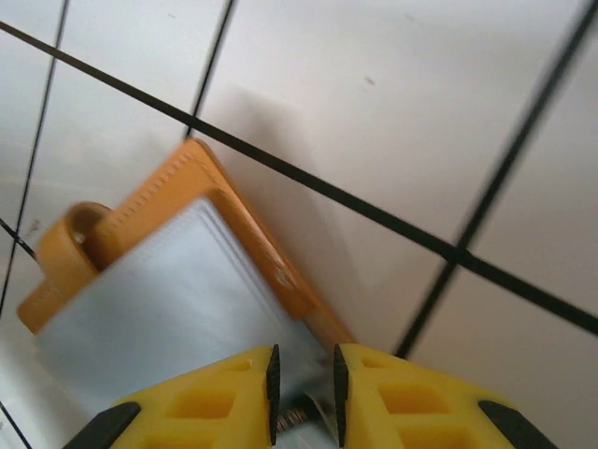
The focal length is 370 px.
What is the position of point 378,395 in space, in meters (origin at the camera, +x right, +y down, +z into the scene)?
(0.014, 0.030, 0.066)

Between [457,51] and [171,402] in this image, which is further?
[457,51]

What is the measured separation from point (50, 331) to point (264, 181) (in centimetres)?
8.5

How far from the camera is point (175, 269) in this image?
0.103 meters

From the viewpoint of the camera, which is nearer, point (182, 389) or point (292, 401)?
point (182, 389)

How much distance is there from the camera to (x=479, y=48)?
87mm

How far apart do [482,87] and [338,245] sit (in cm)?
5.4

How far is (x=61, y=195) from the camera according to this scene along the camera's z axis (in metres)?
0.178

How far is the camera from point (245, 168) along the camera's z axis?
123 mm

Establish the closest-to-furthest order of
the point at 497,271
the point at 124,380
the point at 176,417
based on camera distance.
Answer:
1. the point at 176,417
2. the point at 497,271
3. the point at 124,380

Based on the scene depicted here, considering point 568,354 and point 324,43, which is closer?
point 568,354

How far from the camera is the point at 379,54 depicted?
0.099 m

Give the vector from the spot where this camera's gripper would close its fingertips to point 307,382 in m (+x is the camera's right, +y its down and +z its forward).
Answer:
(0.000, 0.007, 0.006)

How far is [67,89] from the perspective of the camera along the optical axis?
0.565ft

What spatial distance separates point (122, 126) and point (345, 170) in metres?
0.102

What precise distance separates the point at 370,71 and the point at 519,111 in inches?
1.53

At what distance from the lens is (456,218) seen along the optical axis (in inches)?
3.59

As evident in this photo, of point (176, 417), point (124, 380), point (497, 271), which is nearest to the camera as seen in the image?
point (176, 417)

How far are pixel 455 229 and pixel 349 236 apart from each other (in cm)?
2.8

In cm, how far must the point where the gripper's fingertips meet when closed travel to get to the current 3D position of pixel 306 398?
1.4

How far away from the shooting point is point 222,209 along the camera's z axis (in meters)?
0.103

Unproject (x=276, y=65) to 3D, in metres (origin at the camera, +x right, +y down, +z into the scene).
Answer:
(-0.007, -0.051, 0.115)

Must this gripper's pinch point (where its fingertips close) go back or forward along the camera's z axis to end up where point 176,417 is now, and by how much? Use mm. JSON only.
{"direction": "back", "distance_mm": 29}

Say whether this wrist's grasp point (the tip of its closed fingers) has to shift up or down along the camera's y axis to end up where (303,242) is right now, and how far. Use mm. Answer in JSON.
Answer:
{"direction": "up", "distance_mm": 30}

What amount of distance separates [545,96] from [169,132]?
4.70 inches

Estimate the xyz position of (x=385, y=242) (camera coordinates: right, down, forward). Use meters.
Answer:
(0.024, 0.004, 0.100)

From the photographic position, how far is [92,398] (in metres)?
0.119
